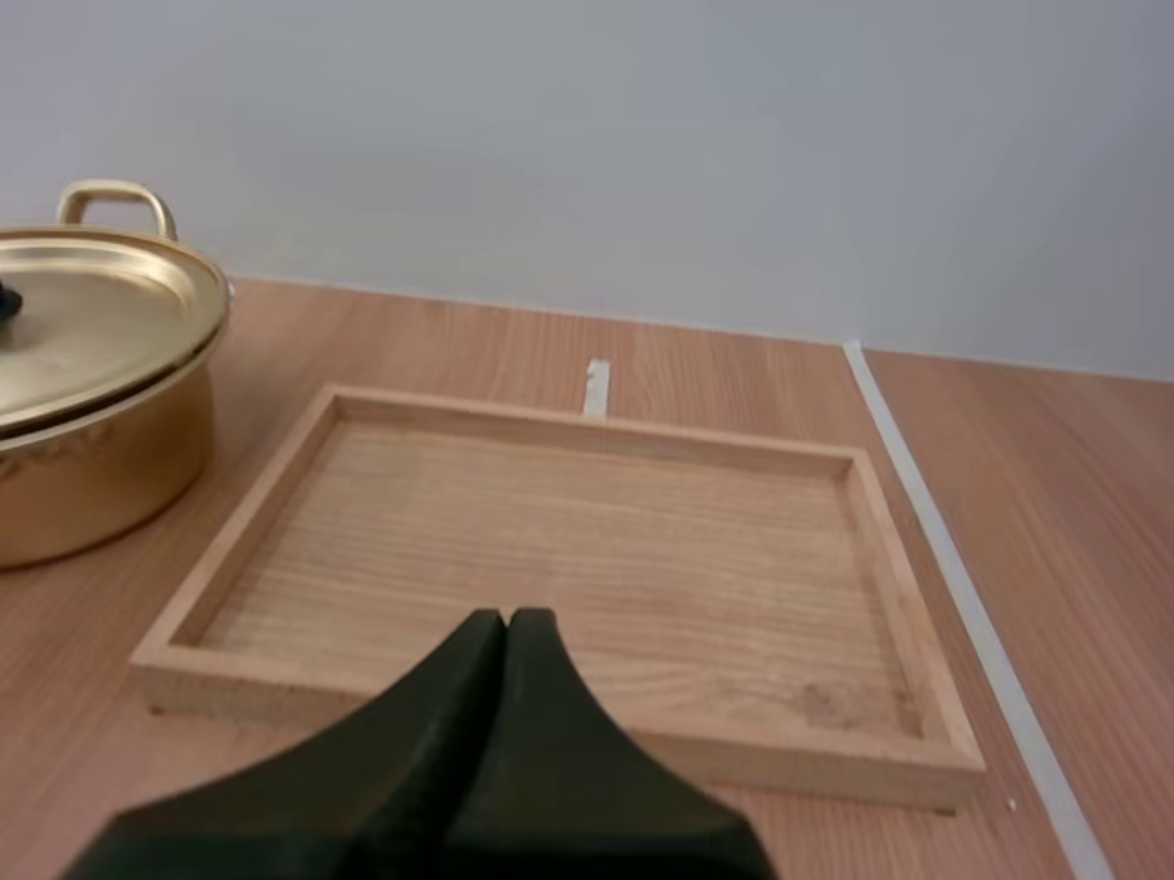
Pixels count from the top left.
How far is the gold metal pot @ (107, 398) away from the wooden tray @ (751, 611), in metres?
0.240 m
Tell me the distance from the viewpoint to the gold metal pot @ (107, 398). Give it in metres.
Estimated at 0.237 m.
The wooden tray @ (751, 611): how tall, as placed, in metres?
Its top is 0.024 m up.
